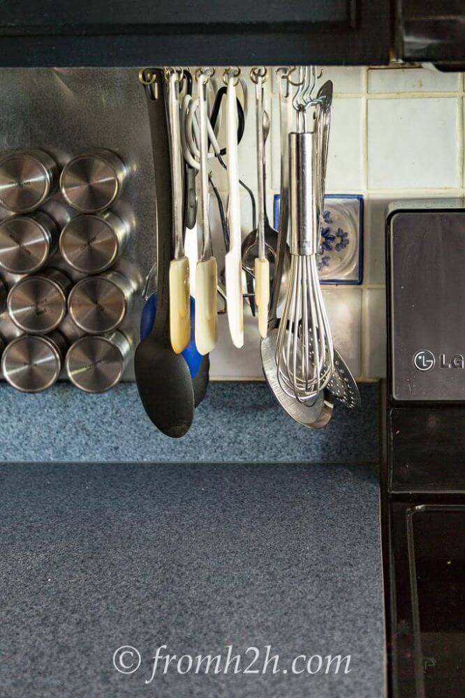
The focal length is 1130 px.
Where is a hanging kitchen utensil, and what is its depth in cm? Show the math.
Location: (156, 346)
Opposite edges: (156, 70), (170, 435)
Apparent size = √((170 − 156)² + (435 − 70)²) = 365 px
True size ≈ 38.2 cm
Depth = focal length × true size ÷ apparent size = 1130 × 38.2 ÷ 365 = 118.3 cm
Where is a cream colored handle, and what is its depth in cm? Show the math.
Location: (179, 304)
Opposite edges: (179, 257), (179, 353)
Apparent size = 353 − 257 = 96 px
True size ≈ 9.6 cm
Depth = focal length × true size ÷ apparent size = 1130 × 9.6 ÷ 96 = 113.0 cm
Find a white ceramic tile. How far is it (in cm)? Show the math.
Location: (412, 143)
Opposite edges: (368, 174), (458, 112)
Apparent size = √((458 − 368)² + (174 − 112)²) = 109 px
True size ≈ 11.9 cm
Depth = focal length × true size ÷ apparent size = 1130 × 11.9 ÷ 109 = 123.4 cm
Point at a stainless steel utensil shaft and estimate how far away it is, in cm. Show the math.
Location: (303, 194)
Opposite edges: (301, 134), (304, 254)
Apparent size = √((304 − 301)² + (254 − 134)²) = 120 px
True size ≈ 11.9 cm
Depth = focal length × true size ÷ apparent size = 1130 × 11.9 ÷ 120 = 112.1 cm
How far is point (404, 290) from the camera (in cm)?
117.6
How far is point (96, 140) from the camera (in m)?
1.25
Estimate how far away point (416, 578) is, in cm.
106.7
